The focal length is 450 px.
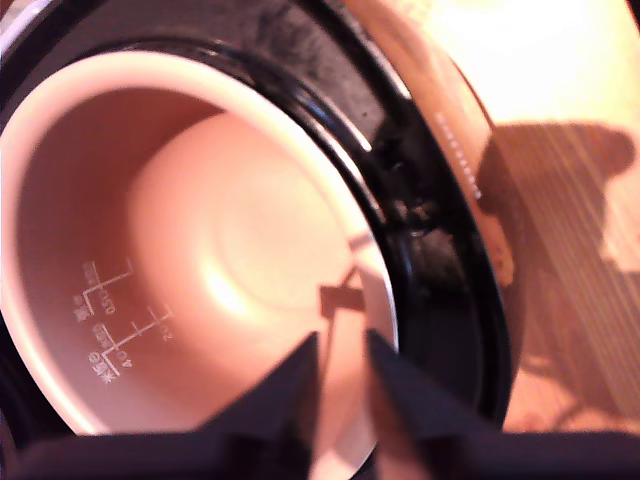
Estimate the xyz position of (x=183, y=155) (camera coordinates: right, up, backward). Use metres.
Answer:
(-0.057, 0.034, -0.184)

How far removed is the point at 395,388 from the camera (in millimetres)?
94

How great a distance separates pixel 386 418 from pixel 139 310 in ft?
0.462

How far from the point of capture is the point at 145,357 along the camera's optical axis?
197mm

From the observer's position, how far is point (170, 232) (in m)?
0.199

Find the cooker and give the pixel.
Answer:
(440, 251)

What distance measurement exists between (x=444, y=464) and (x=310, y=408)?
0.050 metres

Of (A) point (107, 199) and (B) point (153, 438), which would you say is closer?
(B) point (153, 438)

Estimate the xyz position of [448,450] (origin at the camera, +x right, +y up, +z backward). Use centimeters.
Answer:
(1.6, -2.8, -6.0)

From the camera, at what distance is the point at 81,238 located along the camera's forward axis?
0.627 feet

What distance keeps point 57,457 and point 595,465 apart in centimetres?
6.4

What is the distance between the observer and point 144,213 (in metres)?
0.197

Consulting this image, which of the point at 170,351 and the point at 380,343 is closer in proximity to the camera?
the point at 380,343

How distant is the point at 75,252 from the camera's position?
0.191m

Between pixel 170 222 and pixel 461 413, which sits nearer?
pixel 461 413

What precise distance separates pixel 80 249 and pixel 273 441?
15.0 cm

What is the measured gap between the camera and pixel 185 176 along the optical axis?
18.9 cm

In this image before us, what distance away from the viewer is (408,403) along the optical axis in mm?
88

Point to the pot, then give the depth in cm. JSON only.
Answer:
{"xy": [191, 251], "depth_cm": 20.0}
